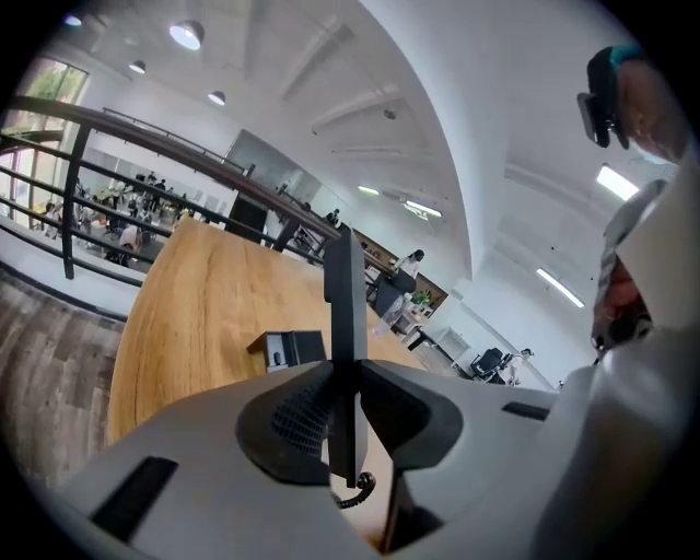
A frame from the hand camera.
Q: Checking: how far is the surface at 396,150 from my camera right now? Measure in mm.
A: approx. 3149 mm
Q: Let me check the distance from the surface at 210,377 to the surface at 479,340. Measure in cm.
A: approx. 484.2 cm
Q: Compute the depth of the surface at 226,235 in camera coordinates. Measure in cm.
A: approx. 57.9 cm
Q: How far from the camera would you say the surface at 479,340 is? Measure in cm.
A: approx. 331.1 cm
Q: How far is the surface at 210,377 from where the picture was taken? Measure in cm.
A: approx. 18.8 cm
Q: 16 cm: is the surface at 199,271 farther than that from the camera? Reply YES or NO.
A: YES
